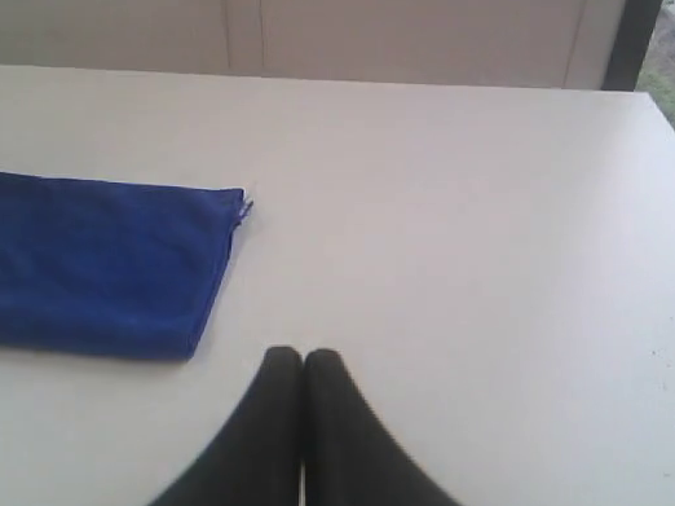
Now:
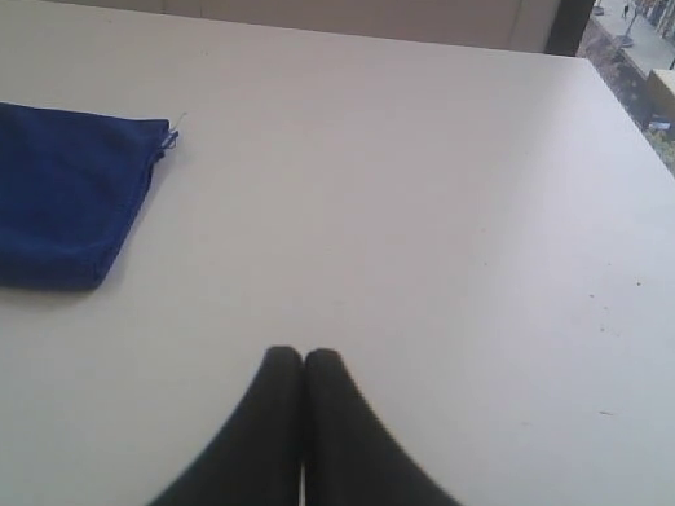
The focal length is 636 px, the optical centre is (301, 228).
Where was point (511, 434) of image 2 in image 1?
[576, 498]
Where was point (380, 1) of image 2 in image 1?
[436, 42]
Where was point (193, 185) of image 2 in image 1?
[268, 252]
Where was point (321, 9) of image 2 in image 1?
[378, 53]
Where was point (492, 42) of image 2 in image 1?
[551, 72]
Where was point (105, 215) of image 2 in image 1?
[193, 287]
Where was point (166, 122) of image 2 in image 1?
[241, 191]
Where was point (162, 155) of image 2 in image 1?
[239, 224]
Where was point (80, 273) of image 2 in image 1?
[176, 346]
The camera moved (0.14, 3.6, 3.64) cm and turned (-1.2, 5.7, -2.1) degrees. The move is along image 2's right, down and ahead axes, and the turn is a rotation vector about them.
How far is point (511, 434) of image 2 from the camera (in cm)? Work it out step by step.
In image 1: (576, 498)
Lens distortion: small
Without the rotation = (576, 498) rotated by (1.2, -5.7, 2.1) degrees = (493, 481)
Disparity in y = 481 − 434 = 47 px
Pixels from centre = 481 − 228 = 253 px
Depth = (focal length × move down − pixels from centre × move ahead) ÷ disparity = (636 × 3.6 − 253 × 3.64) ÷ 47 = (2289.6 − 920.92) ÷ 47 = 1368.68 ÷ 47 = 29.1 cm
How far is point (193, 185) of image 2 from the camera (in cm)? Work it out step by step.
In image 1: (268, 252)
Lens distortion: small
Without the rotation = (268, 252) rotated by (1.2, -5.7, 2.1) degrees = (203, 236)
Disparity in y = 236 − 185 = 51 px
Pixels from centre = 236 − 228 = 8 px
Depth = (focal length × move down − pixels from centre × move ahead) ÷ disparity = (636 × 3.6 − 8 × 3.64) ÷ 51 = (2289.6 − 29.12) ÷ 51 = 2260.48 ÷ 51 = 44.3 cm
